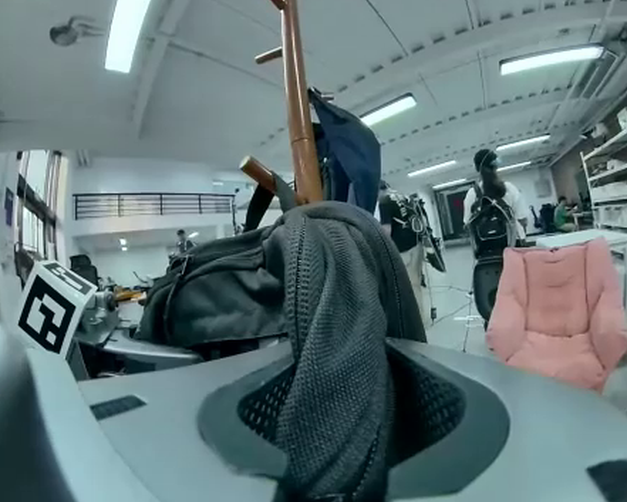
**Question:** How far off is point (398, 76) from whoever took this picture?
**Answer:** Its depth is about 1.782 m.

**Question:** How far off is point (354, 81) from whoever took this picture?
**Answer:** Its depth is about 2.100 m.

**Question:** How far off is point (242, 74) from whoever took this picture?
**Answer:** Its depth is about 1.821 m.

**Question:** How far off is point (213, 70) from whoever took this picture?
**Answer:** Its depth is about 1.686 m.

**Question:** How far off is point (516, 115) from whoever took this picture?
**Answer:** Its depth is about 2.445 m.

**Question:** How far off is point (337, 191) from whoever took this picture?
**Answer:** Its depth is about 0.266 m.

